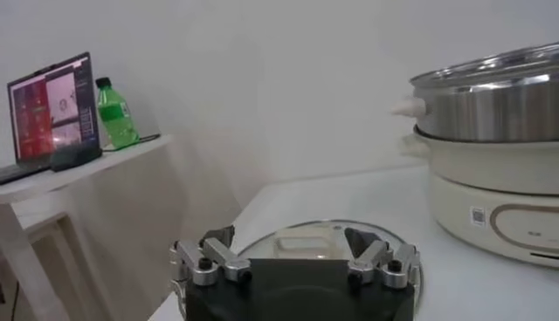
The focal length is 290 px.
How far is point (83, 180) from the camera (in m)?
1.126
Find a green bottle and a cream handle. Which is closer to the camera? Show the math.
Green bottle: pixel (114, 113), depth ~ 67.0 cm
Cream handle: pixel (308, 242), depth ~ 39.3 cm
Compare the depths: 39.3 < 67.0
Closer to the camera: cream handle
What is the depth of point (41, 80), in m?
0.832
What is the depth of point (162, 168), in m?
0.966
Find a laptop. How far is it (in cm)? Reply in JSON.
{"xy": [50, 106], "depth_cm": 81.6}
